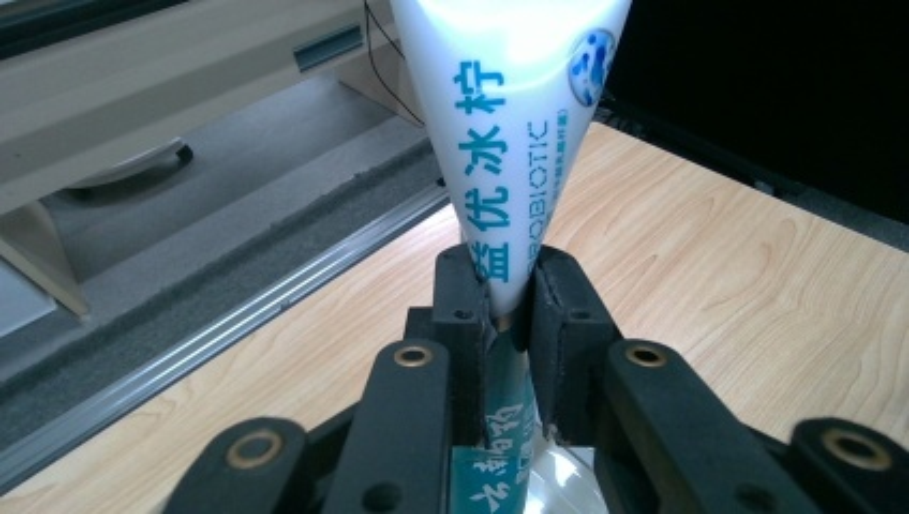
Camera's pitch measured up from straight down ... 43 deg
